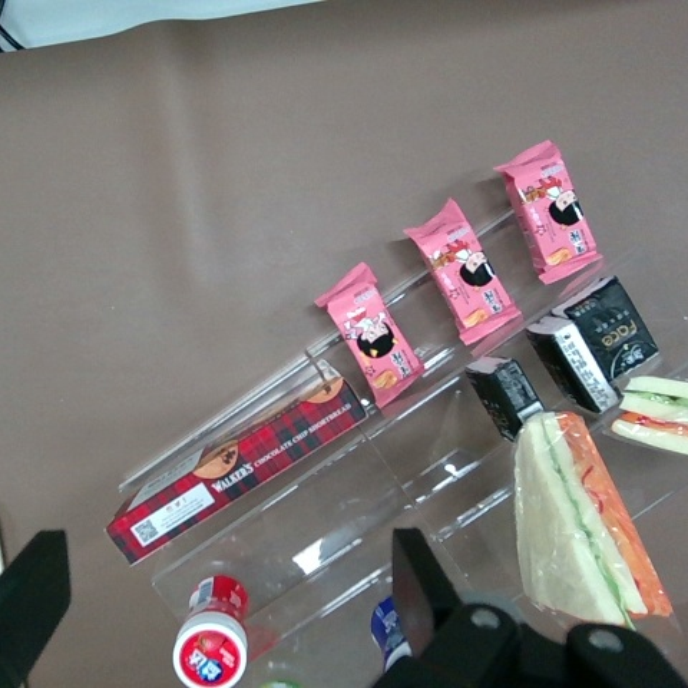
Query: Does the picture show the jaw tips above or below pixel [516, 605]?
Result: Above
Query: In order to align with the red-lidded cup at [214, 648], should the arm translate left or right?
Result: left
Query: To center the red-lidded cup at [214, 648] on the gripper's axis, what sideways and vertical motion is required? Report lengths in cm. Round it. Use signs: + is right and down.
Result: -3, 20
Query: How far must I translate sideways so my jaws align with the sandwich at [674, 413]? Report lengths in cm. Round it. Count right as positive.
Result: 29
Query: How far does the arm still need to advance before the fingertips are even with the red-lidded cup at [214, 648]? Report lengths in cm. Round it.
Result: 23
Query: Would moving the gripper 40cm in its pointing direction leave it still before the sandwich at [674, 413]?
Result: No
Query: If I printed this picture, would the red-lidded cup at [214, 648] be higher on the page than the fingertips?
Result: No
